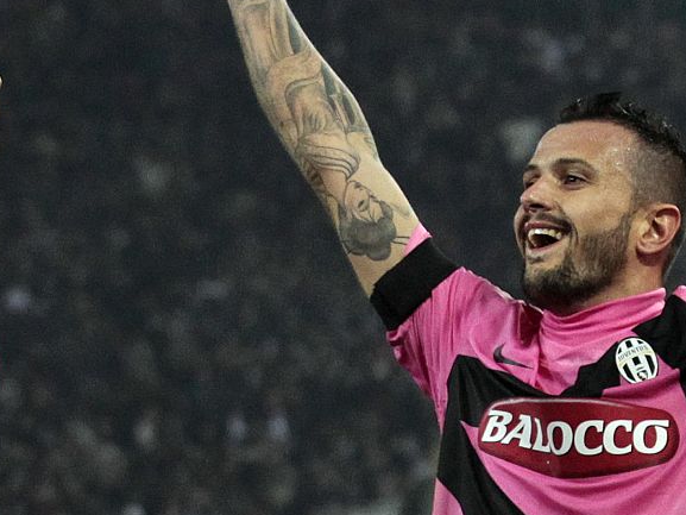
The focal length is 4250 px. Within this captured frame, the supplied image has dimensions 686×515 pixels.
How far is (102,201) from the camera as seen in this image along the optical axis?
6843 cm

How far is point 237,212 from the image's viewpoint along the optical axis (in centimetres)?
6810

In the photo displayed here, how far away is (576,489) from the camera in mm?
7089

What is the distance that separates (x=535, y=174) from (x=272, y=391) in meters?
55.3

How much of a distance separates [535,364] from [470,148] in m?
62.9

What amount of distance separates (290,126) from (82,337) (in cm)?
5576

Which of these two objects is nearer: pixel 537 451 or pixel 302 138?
pixel 537 451

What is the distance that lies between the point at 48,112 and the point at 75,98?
596 mm

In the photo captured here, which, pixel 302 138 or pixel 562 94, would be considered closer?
pixel 302 138

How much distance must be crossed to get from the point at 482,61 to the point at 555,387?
2569 inches

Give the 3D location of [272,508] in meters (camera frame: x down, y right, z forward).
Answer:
(3.48, -0.97, 58.86)

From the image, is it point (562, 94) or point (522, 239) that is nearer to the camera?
point (522, 239)

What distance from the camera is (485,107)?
71364 mm

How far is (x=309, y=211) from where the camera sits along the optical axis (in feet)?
225

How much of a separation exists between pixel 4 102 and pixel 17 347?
23.3ft

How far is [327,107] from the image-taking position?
28.4 ft

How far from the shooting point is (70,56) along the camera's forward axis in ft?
238

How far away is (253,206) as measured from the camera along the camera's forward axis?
68417mm

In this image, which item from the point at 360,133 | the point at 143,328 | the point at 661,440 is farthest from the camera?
the point at 143,328

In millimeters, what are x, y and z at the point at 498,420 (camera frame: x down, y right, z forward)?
(281, 269, 7322)

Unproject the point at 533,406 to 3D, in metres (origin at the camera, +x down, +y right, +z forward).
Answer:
(0.25, 0.33, 7.27)

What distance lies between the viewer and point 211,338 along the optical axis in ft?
211

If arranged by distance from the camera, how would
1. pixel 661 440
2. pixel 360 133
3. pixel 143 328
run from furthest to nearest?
pixel 143 328, pixel 360 133, pixel 661 440
